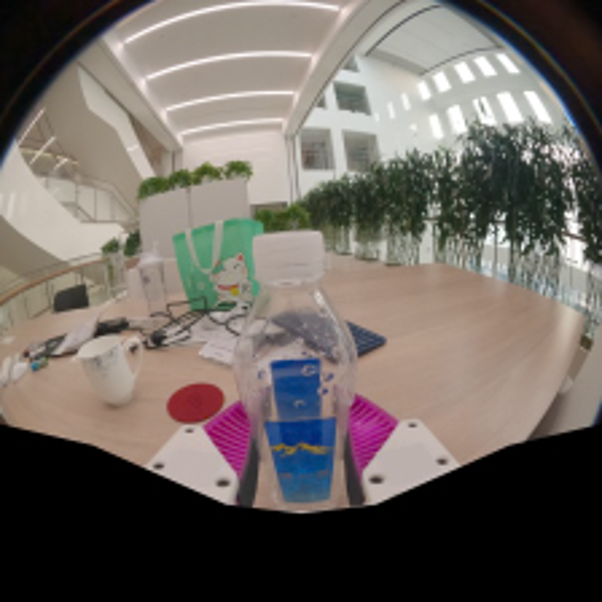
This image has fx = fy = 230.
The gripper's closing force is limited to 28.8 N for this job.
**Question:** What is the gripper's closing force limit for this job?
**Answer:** The closing force limit is 28.8 N.

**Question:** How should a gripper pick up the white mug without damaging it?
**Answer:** Grip it gently and keep it upright, so it isn't knocked or dropped.

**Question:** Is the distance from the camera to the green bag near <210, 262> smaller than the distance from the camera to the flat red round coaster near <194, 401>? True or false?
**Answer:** false

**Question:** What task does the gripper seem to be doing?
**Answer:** Holding or moving a bottle

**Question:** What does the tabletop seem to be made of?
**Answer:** It seems to be made of pale wood or a wood-look laminate.

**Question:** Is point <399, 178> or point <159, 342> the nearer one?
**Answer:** point <159, 342>

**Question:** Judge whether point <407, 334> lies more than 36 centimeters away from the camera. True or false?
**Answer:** true

